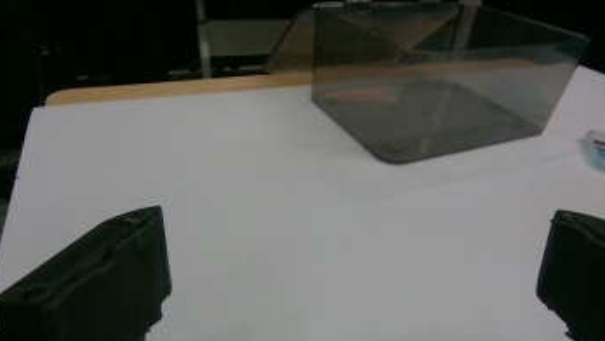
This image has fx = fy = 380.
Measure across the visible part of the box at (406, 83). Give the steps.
True size ≈ 25.6 cm
Opposite edges: (313, 83), (565, 83)
Size in the image = 565 - 313 = 252 px
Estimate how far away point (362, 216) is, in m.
0.279
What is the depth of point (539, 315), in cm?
21.9
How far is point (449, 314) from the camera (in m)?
0.215
